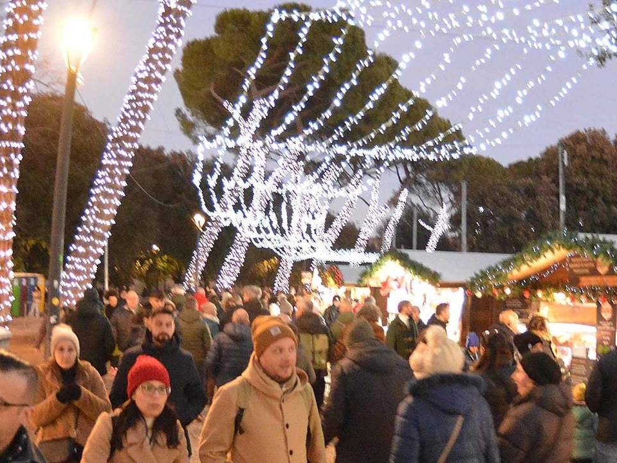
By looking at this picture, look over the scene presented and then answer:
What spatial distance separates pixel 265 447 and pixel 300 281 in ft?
127

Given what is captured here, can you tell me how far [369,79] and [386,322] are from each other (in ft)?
48.4

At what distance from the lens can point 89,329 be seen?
8.62 meters

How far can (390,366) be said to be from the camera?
198 inches

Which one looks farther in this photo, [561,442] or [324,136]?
[324,136]

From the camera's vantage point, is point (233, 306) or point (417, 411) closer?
point (417, 411)

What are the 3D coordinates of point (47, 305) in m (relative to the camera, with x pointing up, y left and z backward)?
(-0.92, 3.25, -12.13)

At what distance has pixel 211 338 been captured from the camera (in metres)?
10.3

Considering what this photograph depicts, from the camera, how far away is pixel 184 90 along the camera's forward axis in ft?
106

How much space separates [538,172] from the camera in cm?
4397

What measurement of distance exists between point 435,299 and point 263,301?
319cm

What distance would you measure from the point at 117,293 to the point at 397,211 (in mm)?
20548

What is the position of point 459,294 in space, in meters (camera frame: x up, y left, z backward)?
(-1.04, -2.50, -15.80)

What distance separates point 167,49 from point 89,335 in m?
8.18

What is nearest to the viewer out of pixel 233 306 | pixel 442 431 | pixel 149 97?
pixel 442 431

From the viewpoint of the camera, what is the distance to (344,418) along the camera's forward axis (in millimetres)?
4938

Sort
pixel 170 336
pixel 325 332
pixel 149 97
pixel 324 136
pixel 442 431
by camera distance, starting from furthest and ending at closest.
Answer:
pixel 324 136 > pixel 149 97 > pixel 325 332 > pixel 170 336 > pixel 442 431

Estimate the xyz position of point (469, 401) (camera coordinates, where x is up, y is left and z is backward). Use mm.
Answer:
(-720, -684, -4049)

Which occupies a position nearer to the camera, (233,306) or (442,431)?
(442,431)

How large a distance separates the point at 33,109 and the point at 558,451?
29900mm

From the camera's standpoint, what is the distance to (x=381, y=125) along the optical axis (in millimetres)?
31552

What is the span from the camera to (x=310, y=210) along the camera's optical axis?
3281 cm

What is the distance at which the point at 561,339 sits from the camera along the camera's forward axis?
1155cm
